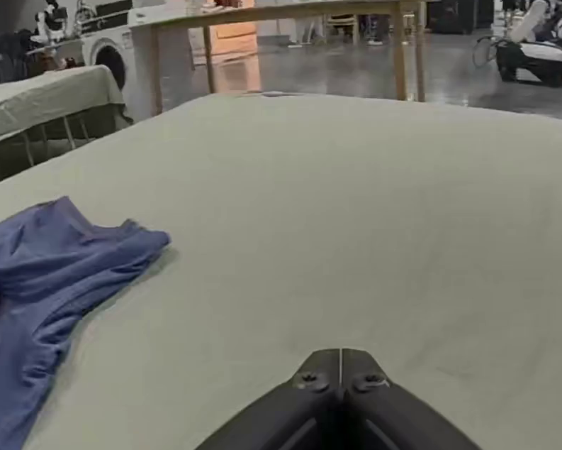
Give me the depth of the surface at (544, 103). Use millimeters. About 2514 millimeters
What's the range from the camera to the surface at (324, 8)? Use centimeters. About 166.6 centimeters
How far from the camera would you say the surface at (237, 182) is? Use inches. About 25.2 inches
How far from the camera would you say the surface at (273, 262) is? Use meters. About 0.432 meters
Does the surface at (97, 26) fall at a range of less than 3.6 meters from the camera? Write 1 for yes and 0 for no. 1
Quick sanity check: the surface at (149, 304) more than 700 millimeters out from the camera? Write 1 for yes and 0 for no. 0
